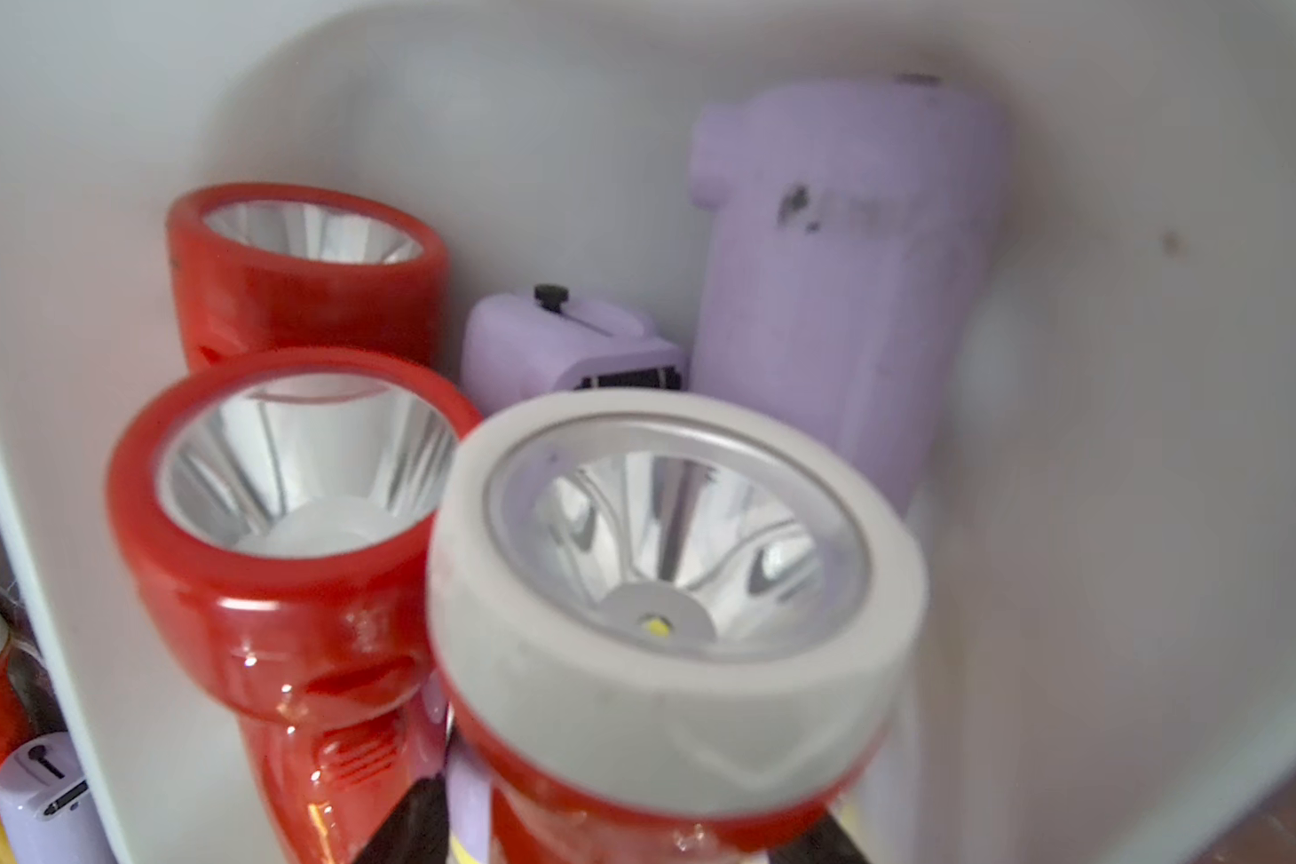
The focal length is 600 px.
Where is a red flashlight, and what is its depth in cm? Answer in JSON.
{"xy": [276, 476], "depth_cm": 8.9}
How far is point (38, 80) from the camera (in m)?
0.082
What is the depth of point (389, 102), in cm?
11.4
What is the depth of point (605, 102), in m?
0.102
